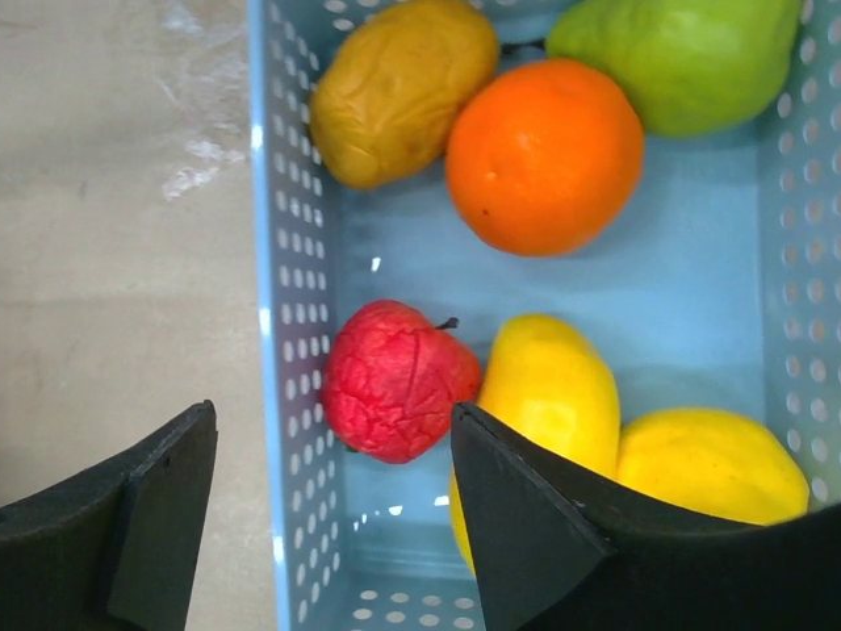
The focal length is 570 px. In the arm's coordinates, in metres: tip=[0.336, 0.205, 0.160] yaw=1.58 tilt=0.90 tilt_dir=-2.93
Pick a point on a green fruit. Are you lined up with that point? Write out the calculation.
Green fruit: at (680, 53)
Going straight down, the gripper lands at: (385, 402)
Error right in the image ≈ 0.105 m
Error up in the image ≈ 0.121 m
Image right, in the arm's axes = (cos(yaw), sin(yaw)) = (cos(1.58), sin(1.58)) = (-0.009, 1.000)
Image up, in the arm's axes = (-sin(yaw), cos(yaw)) = (-1.000, -0.009)
Move = error right · image right + error up · image up = 0.105 · (-0.009, 1.000) + 0.121 · (-1.000, -0.009) = (-0.122, 0.104) m
Target = tip + move = (0.336, 0.205) + (-0.122, 0.104) = (0.214, 0.309) m
Length of the move = √((-0.122)² + 0.104²) = 0.160 m
Lined up (within 0.02 m)? 0.160 ≥ 0.02, so no
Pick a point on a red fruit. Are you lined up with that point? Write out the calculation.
Red fruit: at (398, 379)
Going straight down, the gripper lands at: (385, 402)
Error right in the image ≈ 0.005 m
Error up in the image ≈ 0.009 m
Image right, in the arm's axes = (cos(yaw), sin(yaw)) = (cos(1.58), sin(1.58)) = (-0.009, 1.000)
Image up, in the arm's axes = (-sin(yaw), cos(yaw)) = (-1.000, -0.009)
Move = error right · image right + error up · image up = 0.005 · (-0.009, 1.000) + 0.009 · (-1.000, -0.009) = (-0.009, 0.005) m
Target = tip + move = (0.336, 0.205) + (-0.009, 0.005) = (0.327, 0.210) m
Length of the move = √((-0.009)² + 0.005²) = 0.010 m
Lined up (within 0.02 m)? 0.010 < 0.02, so yes
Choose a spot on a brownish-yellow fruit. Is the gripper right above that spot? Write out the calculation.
Brownish-yellow fruit: at (402, 84)
Going straight down, the gripper lands at: (385, 402)
Error right in the image ≈ 0.008 m
Error up in the image ≈ 0.125 m
Image right, in the arm's axes = (cos(yaw), sin(yaw)) = (cos(1.58), sin(1.58)) = (-0.009, 1.000)
Image up, in the arm's axes = (-sin(yaw), cos(yaw)) = (-1.000, -0.009)
Move = error right · image right + error up · image up = 0.008 · (-0.009, 1.000) + 0.125 · (-1.000, -0.009) = (-0.125, 0.007) m
Target = tip + move = (0.336, 0.205) + (-0.125, 0.007) = (0.211, 0.212) m
Length of the move = √((-0.125)² + 0.007²) = 0.125 m
Lined up (within 0.02 m)? 0.125 ≥ 0.02, so no
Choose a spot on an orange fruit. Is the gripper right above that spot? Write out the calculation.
Orange fruit: at (540, 155)
Going straight down, the gripper lands at: (385, 402)
Error right in the image ≈ 0.059 m
Error up in the image ≈ 0.088 m
Image right, in the arm's axes = (cos(yaw), sin(yaw)) = (cos(1.58), sin(1.58)) = (-0.009, 1.000)
Image up, in the arm's axes = (-sin(yaw), cos(yaw)) = (-1.000, -0.009)
Move = error right · image right + error up · image up = 0.059 · (-0.009, 1.000) + 0.088 · (-1.000, -0.009) = (-0.089, 0.058) m
Target = tip + move = (0.336, 0.205) + (-0.089, 0.058) = (0.247, 0.263) m
Length of the move = √((-0.089)² + 0.058²) = 0.106 m
Lined up (within 0.02 m)? 0.106 ≥ 0.02, so no
